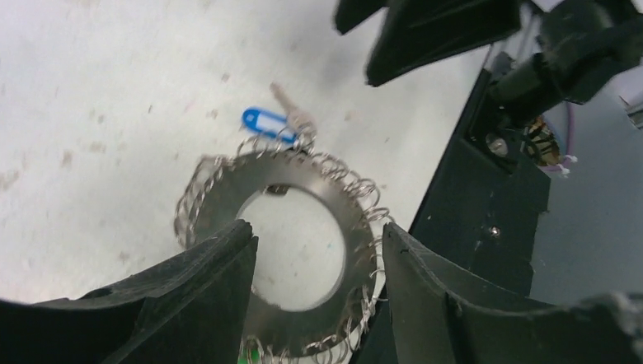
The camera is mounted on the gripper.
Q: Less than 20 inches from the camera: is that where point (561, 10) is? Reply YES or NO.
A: YES
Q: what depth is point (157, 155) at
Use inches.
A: about 9.3 inches
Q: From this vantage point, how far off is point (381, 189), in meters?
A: about 0.304 meters
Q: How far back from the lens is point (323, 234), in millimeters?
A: about 264 millimeters
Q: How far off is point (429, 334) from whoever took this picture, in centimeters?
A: about 7.7 centimeters
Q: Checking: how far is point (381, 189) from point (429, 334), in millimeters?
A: about 231 millimeters
